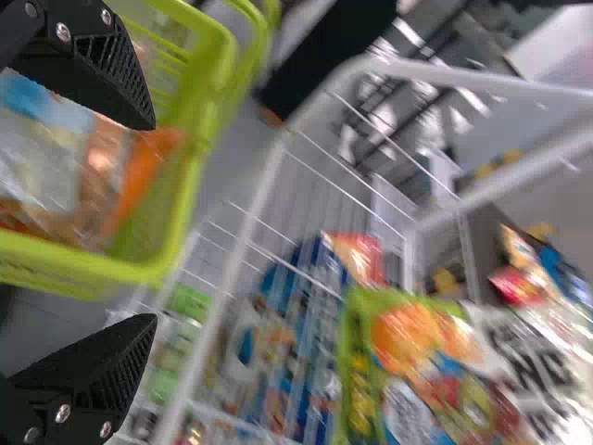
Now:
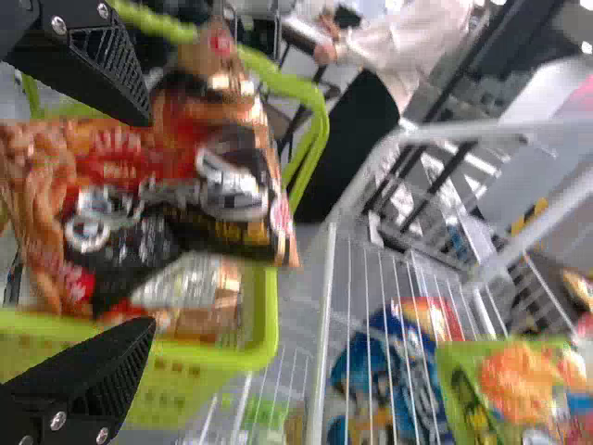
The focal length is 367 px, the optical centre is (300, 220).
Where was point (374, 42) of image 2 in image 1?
out of view
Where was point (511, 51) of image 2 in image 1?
out of view
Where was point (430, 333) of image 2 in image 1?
[350, 271]
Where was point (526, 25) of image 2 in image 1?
out of view
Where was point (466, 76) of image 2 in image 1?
out of view
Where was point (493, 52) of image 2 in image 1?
out of view
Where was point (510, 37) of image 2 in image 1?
out of view
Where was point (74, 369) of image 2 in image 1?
on the gripper
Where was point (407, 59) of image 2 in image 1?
out of view
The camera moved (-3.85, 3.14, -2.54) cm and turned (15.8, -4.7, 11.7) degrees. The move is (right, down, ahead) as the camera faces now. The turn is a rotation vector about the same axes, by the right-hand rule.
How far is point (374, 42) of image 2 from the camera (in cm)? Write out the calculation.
Same point in image 1: out of view, so can't triangulate
Estimated depth ~ 151.4 cm
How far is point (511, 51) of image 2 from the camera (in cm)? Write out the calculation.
Same point in image 1: out of view, so can't triangulate
Estimated depth ~ 181.0 cm
